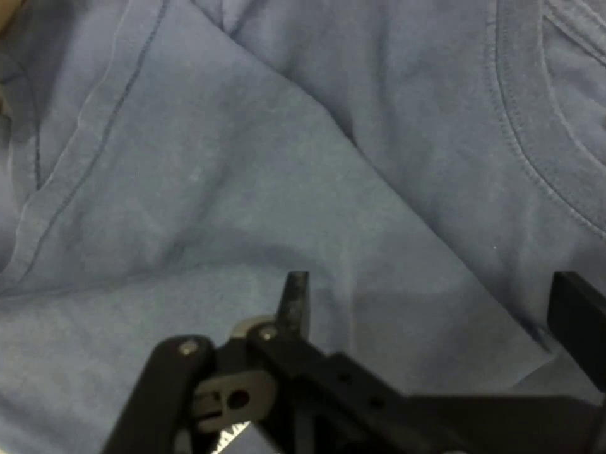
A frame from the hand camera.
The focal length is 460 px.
### Is the gap between the camera and the shirt at pixel <269, 185> smaller than 50 centimeters?
[A] Yes
[B] No
[A]

### From the camera's point of view, is the point at <94, 399> more than 14 centimeters away?
[A] No
[B] Yes
[B]

### Is the point at <342, 86> in excess of 40 centimeters from the lens?
[A] Yes
[B] No
[B]

